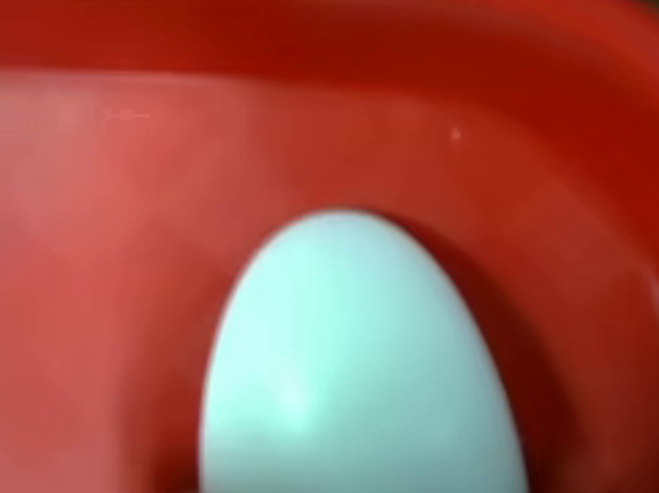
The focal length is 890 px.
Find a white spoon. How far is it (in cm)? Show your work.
Location: (360, 450)
Edges: (202, 469), (521, 469)
Apparent span = 521 − 202 = 319 px
Actual span ≈ 3.4 cm
Depth = focal length × actual span ÷ apparent span = 890 × 3.4 ÷ 319 = 9.5 cm
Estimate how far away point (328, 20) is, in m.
0.08
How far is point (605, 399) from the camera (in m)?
0.09
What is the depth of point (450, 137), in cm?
8.8
